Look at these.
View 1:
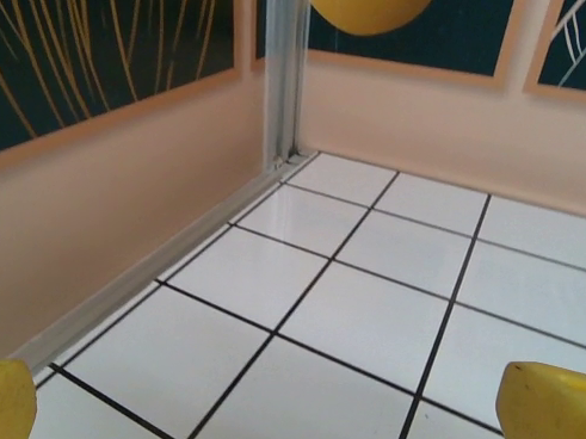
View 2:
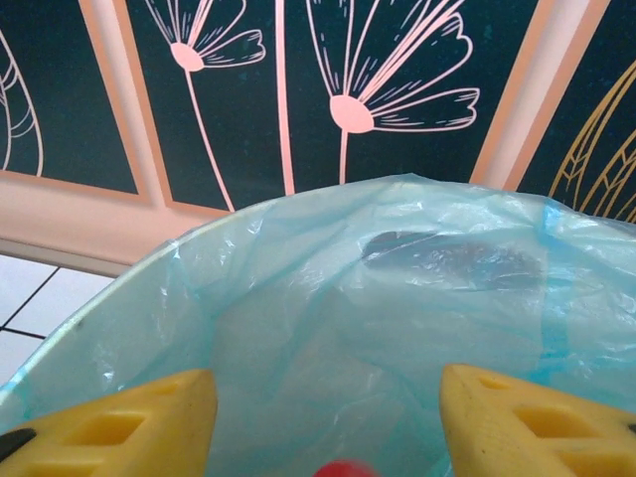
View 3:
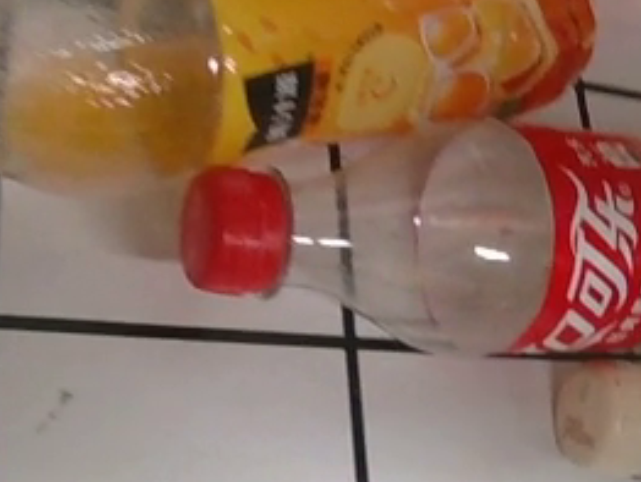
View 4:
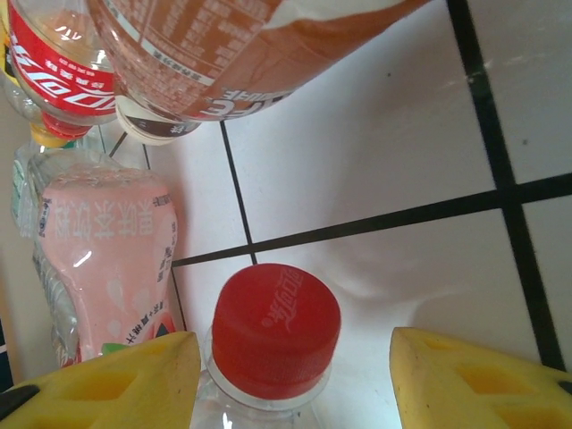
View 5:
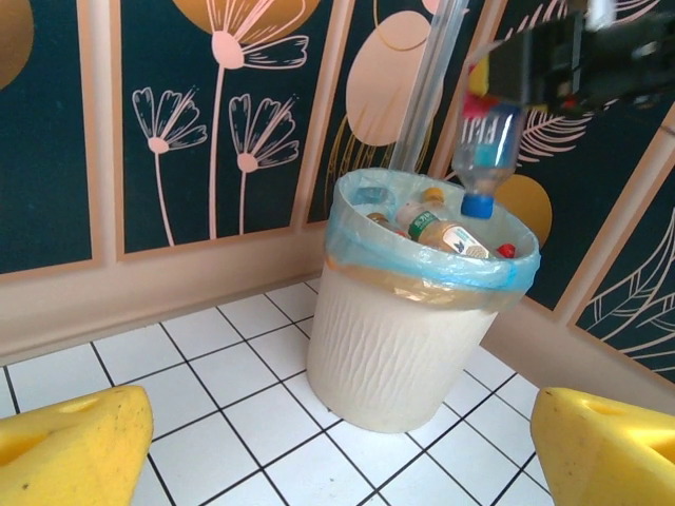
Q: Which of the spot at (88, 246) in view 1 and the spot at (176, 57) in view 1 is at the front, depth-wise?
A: spot at (88, 246) in view 1
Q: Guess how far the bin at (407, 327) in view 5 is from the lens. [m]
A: 0.463
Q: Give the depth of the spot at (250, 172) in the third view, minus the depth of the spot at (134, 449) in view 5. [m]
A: 0.142
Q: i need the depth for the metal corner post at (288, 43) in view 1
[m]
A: 0.569
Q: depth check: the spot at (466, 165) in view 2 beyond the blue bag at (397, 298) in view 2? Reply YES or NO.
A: YES
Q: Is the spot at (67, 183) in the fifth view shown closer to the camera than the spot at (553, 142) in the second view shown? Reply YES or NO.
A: NO
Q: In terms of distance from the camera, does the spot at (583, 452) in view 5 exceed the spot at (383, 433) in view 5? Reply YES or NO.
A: NO
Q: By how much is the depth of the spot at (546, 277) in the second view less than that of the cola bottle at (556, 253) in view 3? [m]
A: 0.058
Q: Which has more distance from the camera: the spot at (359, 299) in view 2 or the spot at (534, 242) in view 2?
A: spot at (359, 299) in view 2
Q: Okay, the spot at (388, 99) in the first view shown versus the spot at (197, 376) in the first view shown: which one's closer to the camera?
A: spot at (197, 376) in the first view shown
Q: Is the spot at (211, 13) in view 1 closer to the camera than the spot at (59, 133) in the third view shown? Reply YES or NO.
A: NO
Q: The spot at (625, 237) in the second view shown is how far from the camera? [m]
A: 0.158
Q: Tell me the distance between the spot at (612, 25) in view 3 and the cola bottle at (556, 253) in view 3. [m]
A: 0.165
